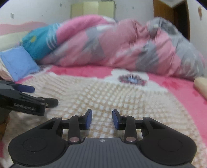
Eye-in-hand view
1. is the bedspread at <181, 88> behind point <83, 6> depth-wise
no
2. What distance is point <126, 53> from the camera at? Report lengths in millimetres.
~488 mm
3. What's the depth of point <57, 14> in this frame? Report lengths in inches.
~53.6 in
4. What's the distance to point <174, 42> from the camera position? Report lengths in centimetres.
~46.6 cm
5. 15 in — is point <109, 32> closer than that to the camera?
no
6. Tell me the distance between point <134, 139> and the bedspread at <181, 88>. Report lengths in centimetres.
~47.2 cm
